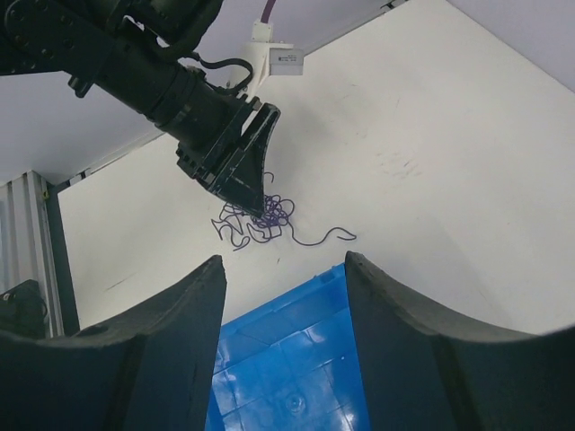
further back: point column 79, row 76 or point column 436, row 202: point column 436, row 202
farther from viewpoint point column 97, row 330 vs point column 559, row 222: point column 559, row 222
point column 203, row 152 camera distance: 0.312 metres
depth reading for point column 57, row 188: 0.595 metres
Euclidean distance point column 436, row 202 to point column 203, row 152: 0.277 metres
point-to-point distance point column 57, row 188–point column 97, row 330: 0.637 metres
